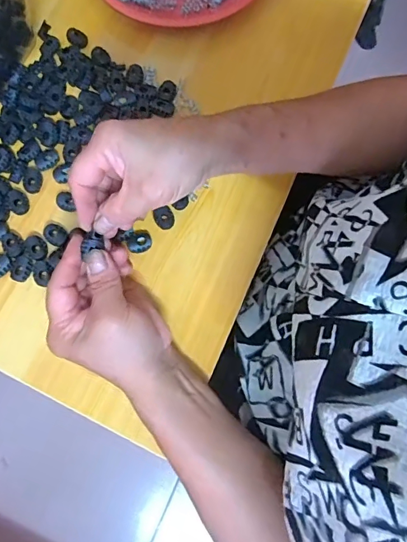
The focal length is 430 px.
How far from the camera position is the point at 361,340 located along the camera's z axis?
0.804 ft

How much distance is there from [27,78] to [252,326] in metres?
0.318

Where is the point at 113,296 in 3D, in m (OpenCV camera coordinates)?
(-0.064, 0.016, 0.298)

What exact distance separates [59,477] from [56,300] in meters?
0.680

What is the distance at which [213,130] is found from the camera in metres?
0.273

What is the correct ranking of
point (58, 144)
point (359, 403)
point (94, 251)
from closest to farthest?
point (359, 403)
point (94, 251)
point (58, 144)

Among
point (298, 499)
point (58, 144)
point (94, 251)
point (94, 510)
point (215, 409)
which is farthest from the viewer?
point (94, 510)

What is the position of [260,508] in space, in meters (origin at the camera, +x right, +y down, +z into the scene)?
(0.036, 0.160, 0.324)

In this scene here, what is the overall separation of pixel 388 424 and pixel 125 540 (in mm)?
781

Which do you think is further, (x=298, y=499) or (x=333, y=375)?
(x=298, y=499)

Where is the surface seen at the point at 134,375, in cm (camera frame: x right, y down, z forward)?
(-5.0, 6.9, 30.3)

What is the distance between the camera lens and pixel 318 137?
0.308 m

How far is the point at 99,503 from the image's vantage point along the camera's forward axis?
0.858 m

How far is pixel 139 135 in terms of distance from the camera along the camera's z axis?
0.862 ft

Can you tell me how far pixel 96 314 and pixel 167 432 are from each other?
9.7cm

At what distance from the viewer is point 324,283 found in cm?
27.8

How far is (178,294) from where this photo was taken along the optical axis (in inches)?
14.88

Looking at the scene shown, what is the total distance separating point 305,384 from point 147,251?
0.567ft

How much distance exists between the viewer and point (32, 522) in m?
0.786

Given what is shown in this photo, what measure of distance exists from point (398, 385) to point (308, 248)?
116 millimetres

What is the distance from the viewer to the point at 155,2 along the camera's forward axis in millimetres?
406

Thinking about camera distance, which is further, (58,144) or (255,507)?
(58,144)

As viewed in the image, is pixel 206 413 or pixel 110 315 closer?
pixel 110 315
